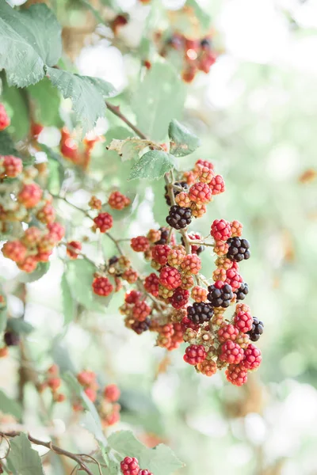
For the cluster of berries at (191, 54) versus the green leaf at (158, 100), closer to the camera is the green leaf.
Width-wise, the cluster of berries at (191, 54) comes in at 2 inches.
Measured from the camera, the small leaf at (82, 94) is 19 inches away.
The small leaf at (82, 94) and the cluster of berries at (191, 54) sit about 12 inches from each other.
